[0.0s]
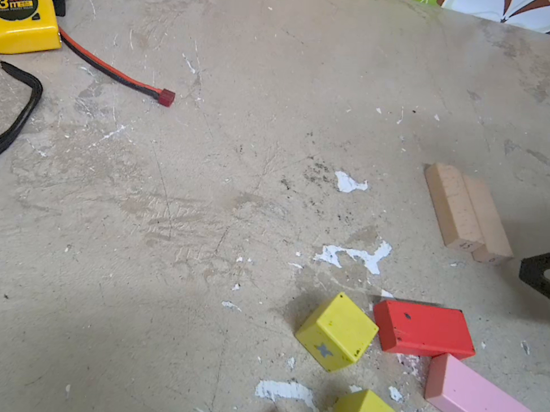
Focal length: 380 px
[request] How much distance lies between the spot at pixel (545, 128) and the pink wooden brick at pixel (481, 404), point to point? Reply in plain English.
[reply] The distance from the spot at pixel (545, 128) to the pink wooden brick at pixel (481, 404) is 37.7 centimetres.
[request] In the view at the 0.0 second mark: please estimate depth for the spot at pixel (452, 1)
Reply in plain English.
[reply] The z-distance from the camera to the spot at pixel (452, 1) is 65.9 centimetres.
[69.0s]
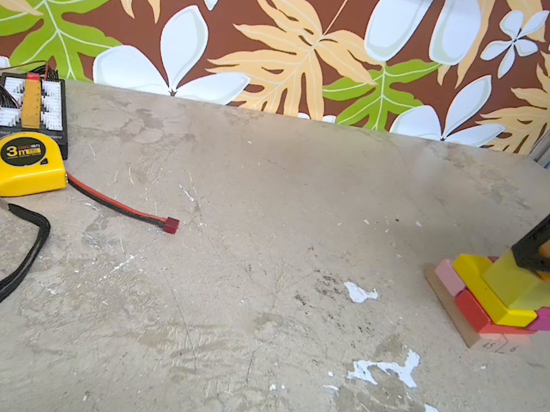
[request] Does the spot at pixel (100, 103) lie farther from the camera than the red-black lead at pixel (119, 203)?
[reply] yes
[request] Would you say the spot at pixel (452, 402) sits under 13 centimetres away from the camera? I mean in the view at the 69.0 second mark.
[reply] no
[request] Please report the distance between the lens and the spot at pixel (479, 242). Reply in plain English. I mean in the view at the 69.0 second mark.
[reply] The spot at pixel (479, 242) is at a depth of 49.3 centimetres.
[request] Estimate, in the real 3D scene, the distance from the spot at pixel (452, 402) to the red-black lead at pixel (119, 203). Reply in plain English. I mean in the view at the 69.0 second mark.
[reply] distance from the spot at pixel (452, 402) to the red-black lead at pixel (119, 203) is roughly 28.4 centimetres
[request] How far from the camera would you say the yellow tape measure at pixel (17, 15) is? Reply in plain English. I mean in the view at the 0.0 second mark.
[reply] The yellow tape measure at pixel (17, 15) has a depth from the camera of 26.2 centimetres.
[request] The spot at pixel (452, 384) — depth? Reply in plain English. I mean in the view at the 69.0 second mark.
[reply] The spot at pixel (452, 384) has a depth from the camera of 30.5 centimetres.
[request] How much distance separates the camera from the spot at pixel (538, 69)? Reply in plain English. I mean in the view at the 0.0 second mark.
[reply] The camera is separated from the spot at pixel (538, 69) by 61.8 centimetres.
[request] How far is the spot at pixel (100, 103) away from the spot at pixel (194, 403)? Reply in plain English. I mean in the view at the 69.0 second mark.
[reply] The Euclidean distance from the spot at pixel (100, 103) to the spot at pixel (194, 403) measures 36.0 centimetres.
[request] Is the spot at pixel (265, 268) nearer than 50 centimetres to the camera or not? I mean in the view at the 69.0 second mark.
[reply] yes
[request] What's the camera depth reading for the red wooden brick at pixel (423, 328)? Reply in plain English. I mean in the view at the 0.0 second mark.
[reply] The red wooden brick at pixel (423, 328) has a depth from the camera of 27.7 centimetres.
